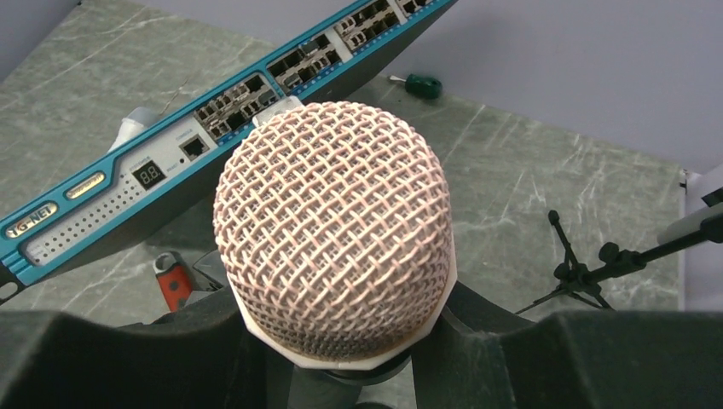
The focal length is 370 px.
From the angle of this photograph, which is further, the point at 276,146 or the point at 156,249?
the point at 156,249

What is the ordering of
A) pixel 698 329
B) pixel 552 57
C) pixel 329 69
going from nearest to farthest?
pixel 698 329, pixel 329 69, pixel 552 57

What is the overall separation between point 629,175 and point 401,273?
655mm

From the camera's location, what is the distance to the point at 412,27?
13.40 inches

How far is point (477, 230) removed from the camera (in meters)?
0.54

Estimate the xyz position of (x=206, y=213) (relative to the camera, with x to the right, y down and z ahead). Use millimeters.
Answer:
(-234, 15, 534)

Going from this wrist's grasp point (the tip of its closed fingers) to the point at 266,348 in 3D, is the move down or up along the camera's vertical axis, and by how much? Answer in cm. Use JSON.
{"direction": "down", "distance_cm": 1.8}

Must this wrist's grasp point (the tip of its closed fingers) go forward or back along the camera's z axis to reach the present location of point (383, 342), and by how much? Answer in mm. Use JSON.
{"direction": "back", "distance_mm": 68}

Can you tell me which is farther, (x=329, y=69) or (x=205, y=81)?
(x=205, y=81)

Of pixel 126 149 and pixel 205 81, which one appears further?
pixel 205 81

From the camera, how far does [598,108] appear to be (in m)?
0.56

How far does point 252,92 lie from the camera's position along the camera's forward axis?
0.922 ft

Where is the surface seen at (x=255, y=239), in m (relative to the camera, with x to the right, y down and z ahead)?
(-0.022, 0.007, 0.071)

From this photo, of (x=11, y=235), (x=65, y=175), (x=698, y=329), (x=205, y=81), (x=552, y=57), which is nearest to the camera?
(x=698, y=329)

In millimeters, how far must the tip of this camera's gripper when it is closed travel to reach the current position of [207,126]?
183

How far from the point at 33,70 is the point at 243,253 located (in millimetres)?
821

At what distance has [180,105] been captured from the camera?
0.61 meters

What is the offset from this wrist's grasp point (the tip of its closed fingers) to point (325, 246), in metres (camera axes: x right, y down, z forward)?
(-0.002, -0.011, -0.080)

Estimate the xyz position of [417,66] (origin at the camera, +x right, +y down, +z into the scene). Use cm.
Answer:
(8.1, -22.5, 60.6)

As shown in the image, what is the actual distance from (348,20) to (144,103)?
465mm

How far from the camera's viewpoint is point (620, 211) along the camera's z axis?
555 mm

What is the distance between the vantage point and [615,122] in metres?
0.57

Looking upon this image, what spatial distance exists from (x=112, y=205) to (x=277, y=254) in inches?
9.47

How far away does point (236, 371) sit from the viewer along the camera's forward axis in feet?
0.25

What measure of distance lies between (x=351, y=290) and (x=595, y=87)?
596mm

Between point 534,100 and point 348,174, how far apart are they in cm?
60.0

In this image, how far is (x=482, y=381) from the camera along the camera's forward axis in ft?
0.18
